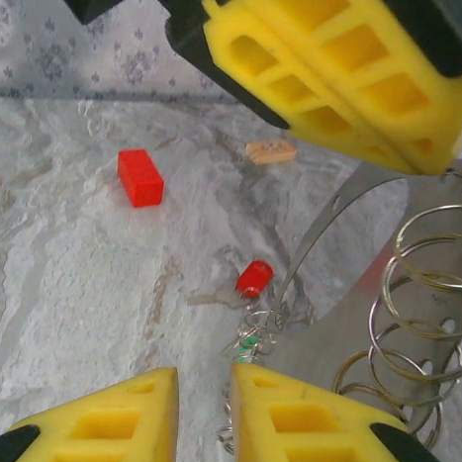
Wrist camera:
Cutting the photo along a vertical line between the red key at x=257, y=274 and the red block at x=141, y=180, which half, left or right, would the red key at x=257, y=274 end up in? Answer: right
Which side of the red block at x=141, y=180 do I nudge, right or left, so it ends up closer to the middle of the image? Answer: left
